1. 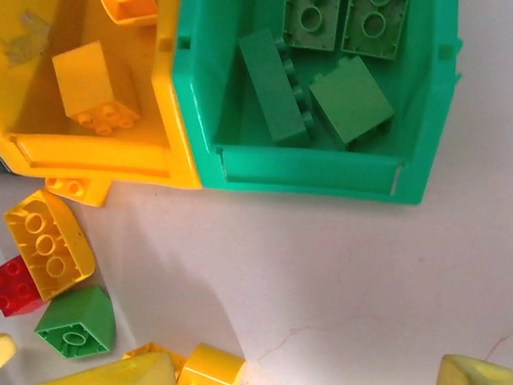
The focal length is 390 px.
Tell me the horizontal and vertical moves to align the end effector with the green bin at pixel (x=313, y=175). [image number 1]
Right by 0.004 metres and up by 0.009 metres
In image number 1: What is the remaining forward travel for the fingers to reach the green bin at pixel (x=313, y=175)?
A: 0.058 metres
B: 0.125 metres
B: 0.125 metres
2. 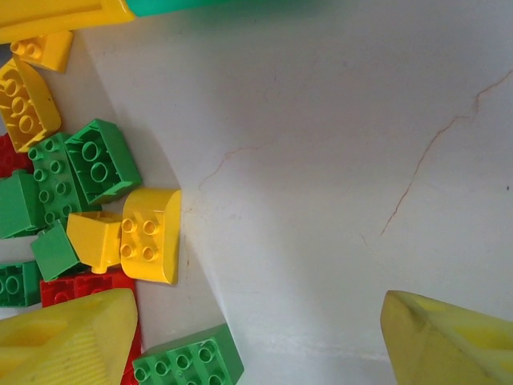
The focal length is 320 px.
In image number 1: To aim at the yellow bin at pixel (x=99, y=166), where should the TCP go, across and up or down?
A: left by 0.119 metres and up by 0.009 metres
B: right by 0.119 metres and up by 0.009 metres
A: left by 0.119 metres and up by 0.009 metres
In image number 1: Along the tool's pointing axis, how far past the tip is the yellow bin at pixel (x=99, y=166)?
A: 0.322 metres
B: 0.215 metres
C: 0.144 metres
C: 0.144 metres
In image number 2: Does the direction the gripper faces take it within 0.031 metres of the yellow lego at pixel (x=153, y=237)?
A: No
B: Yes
A: No
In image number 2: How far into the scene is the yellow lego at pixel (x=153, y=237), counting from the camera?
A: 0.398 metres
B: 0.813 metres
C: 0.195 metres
C: 0.195 metres
